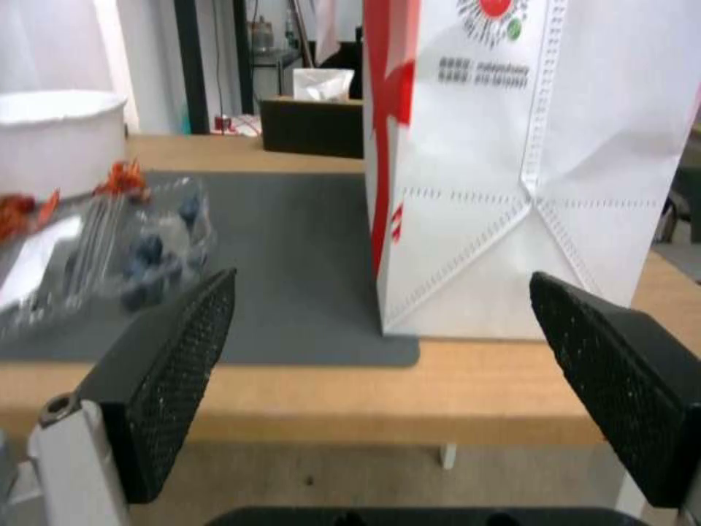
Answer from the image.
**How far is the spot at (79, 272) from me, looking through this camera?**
about 33.3 cm

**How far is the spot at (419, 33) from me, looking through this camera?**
about 19.8 cm

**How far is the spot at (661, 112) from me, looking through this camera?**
about 20.4 cm

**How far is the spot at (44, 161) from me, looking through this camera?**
about 47.1 cm

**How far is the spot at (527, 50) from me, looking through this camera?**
about 19.9 cm

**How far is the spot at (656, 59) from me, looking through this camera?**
about 19.5 cm

